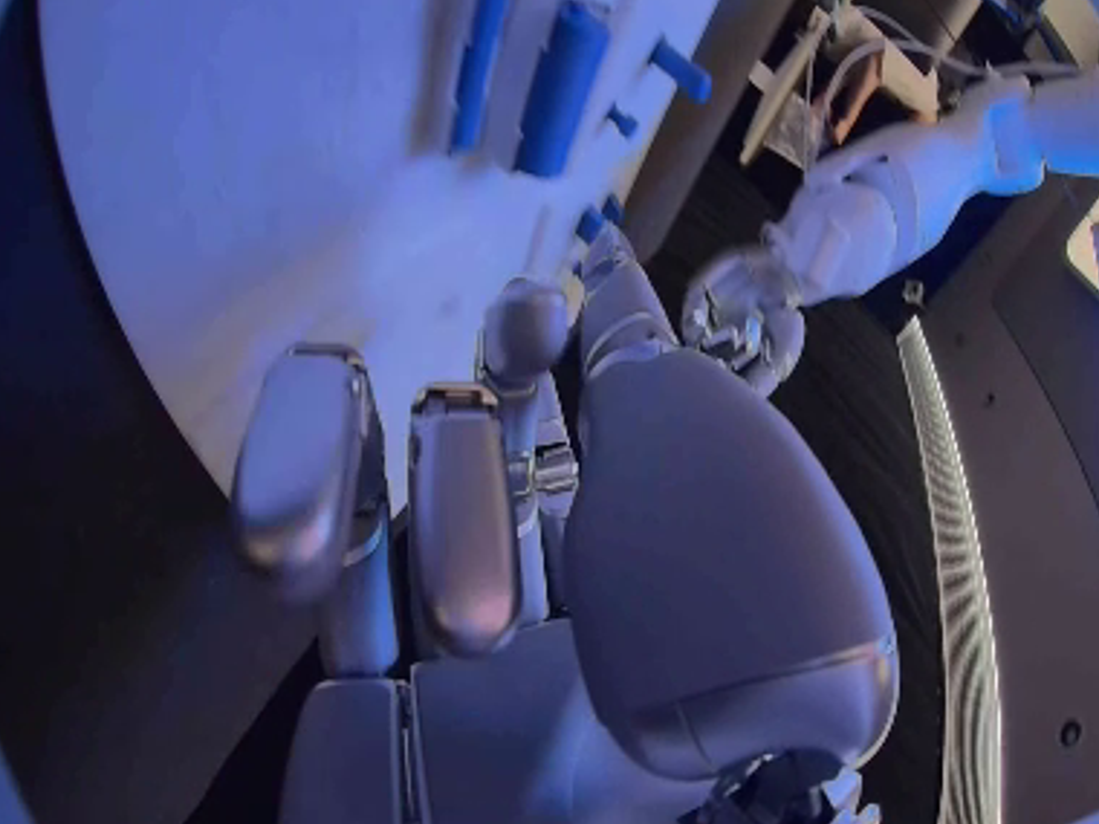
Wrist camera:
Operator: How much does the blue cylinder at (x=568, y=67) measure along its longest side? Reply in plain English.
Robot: That's around 0.060 m.
